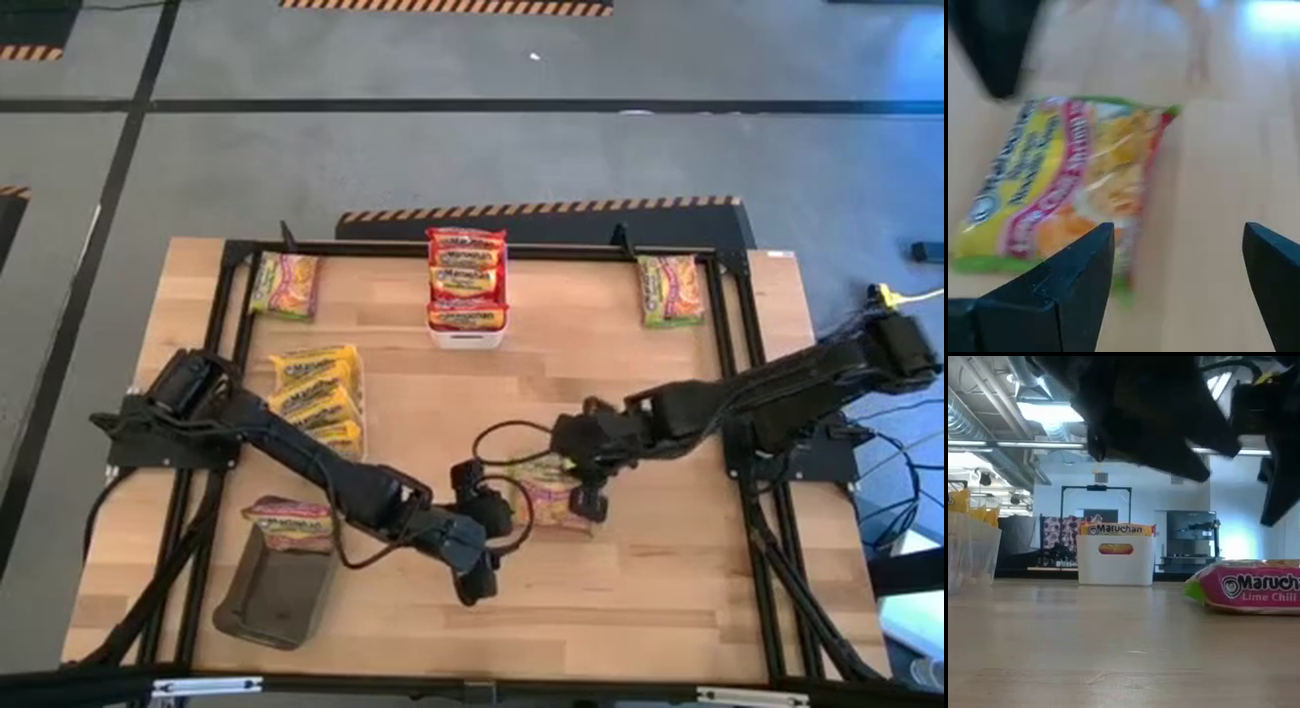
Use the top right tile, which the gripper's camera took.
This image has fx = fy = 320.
Prompt: Current distance from fingertips to the packet located at column 1067, row 186, in metres?
Response: ~0.105 m

